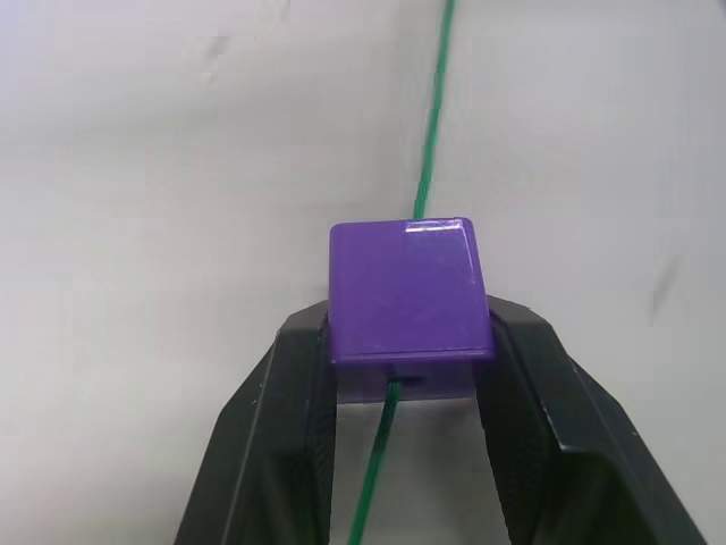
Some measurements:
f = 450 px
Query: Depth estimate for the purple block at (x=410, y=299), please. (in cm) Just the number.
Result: 8.0
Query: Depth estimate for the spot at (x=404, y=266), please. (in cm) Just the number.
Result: 8.3
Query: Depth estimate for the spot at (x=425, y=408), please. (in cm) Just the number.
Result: 9.3
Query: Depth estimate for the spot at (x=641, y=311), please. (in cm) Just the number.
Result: 10.7
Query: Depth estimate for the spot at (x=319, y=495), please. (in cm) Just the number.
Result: 6.3
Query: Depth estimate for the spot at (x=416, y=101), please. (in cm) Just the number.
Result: 13.5
